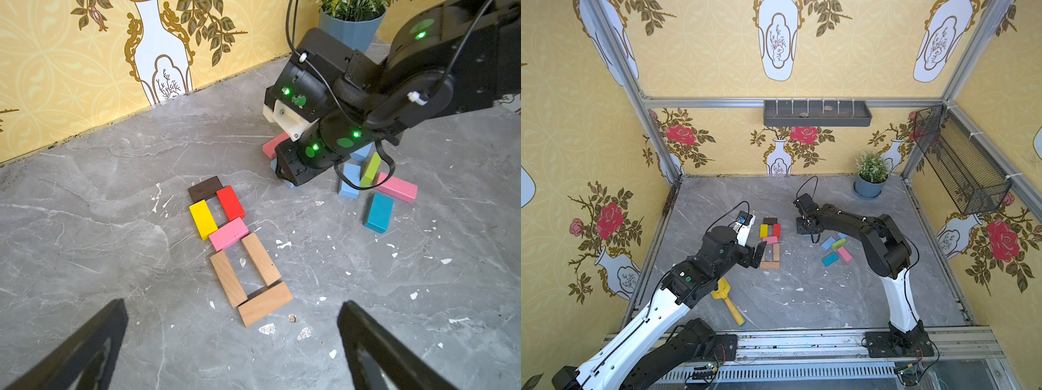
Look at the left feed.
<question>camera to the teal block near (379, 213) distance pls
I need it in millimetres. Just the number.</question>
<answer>351</answer>
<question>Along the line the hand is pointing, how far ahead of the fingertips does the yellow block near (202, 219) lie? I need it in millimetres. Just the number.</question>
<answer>242</answer>
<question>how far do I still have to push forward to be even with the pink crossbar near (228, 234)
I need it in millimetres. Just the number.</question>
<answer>218</answer>
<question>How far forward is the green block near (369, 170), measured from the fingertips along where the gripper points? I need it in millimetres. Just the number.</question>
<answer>285</answer>
